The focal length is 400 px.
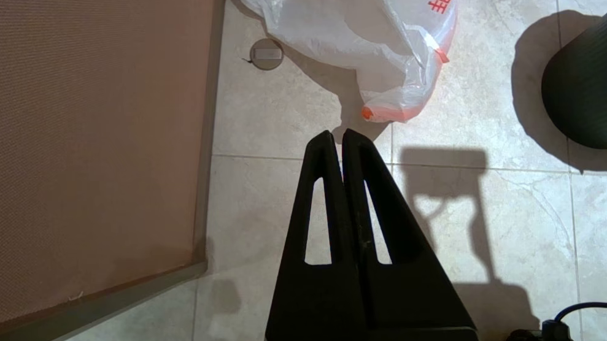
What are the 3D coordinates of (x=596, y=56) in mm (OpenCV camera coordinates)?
(408, -160, 552)

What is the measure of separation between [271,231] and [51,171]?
16.05 inches

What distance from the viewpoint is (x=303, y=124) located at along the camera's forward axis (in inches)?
27.33

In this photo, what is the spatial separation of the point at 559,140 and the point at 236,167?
569mm

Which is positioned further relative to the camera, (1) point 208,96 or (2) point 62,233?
(1) point 208,96

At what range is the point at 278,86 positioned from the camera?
0.704 meters

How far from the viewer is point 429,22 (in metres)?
0.613

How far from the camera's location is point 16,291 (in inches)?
10.60

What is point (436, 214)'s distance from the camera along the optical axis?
0.677 metres

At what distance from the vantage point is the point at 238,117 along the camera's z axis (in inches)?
27.20

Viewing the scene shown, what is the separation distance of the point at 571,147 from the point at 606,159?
0.207 feet

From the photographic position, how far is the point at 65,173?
303 millimetres

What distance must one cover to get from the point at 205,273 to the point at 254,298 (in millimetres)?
88

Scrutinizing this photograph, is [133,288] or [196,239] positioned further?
[196,239]

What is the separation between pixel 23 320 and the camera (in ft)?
0.895

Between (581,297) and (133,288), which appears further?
(581,297)

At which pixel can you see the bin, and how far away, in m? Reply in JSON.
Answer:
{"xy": [603, 102], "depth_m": 0.562}

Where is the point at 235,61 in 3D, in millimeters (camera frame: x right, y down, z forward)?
(-121, -194, 708)
